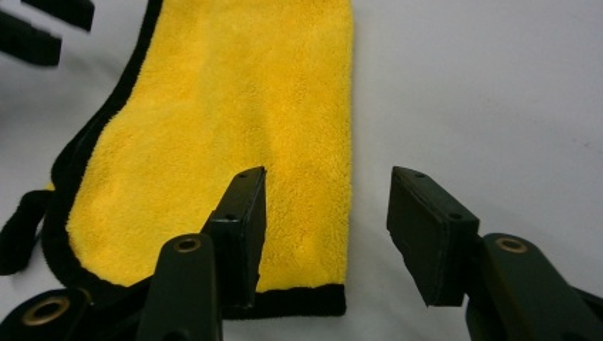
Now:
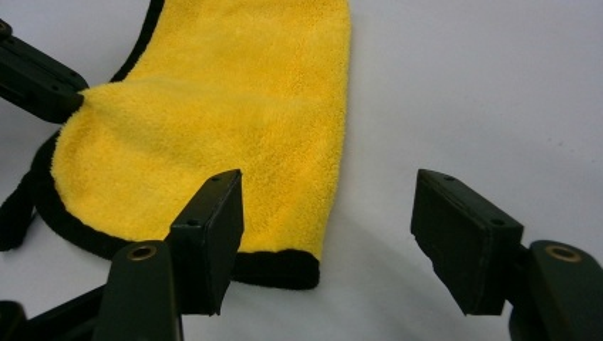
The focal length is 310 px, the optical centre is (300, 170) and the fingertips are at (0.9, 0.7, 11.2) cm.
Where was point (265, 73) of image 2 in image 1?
[265, 80]
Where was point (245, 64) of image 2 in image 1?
[244, 71]
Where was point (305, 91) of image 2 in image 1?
[307, 99]
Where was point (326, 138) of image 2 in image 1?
[337, 153]
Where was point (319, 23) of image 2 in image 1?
[319, 22]
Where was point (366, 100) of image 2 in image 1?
[371, 103]
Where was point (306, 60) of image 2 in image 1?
[307, 64]
